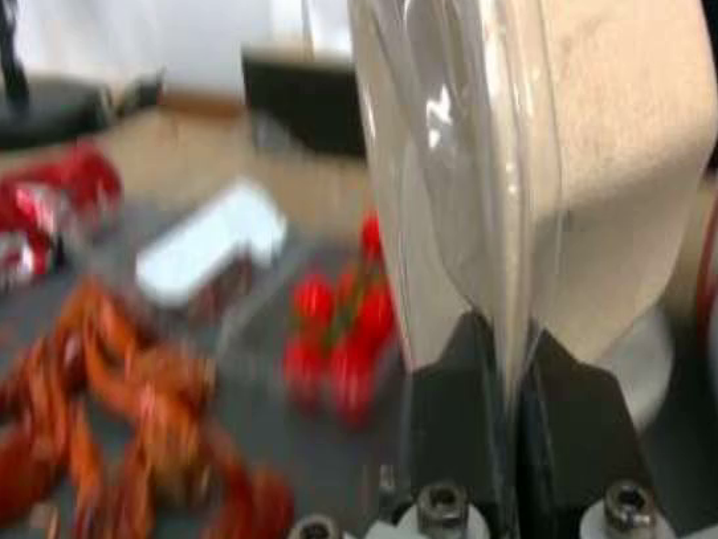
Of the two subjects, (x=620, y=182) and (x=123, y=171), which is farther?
(x=123, y=171)

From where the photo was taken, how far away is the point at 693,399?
0.36 m

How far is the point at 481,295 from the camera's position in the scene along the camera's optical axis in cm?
13.0

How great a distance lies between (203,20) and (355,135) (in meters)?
0.24

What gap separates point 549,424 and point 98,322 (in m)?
0.34

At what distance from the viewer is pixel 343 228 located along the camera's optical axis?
21.40 inches

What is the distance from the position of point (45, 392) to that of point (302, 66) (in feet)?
1.28

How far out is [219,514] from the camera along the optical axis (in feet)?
1.00

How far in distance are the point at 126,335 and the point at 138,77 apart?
1.862 ft

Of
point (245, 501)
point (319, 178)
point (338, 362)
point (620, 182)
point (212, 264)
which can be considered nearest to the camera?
point (620, 182)

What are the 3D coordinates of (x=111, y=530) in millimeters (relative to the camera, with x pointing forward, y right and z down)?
(280, -103, 83)

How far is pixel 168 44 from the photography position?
826mm

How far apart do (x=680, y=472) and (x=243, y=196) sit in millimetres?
336

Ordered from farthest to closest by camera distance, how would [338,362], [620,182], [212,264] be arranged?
[212,264], [338,362], [620,182]

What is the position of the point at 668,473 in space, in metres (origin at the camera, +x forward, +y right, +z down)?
(0.314, 0.162, 0.080)

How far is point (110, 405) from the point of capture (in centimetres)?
37.0

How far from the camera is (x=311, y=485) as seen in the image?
0.33 meters

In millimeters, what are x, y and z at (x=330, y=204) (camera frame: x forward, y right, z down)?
(605, -24, -43)

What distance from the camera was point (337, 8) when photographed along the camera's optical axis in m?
0.70

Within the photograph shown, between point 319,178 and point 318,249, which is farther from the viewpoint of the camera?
point 319,178

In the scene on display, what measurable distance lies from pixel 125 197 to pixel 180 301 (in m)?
0.23

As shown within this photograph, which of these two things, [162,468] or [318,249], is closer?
[162,468]

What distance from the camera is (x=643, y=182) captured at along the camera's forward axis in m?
0.14
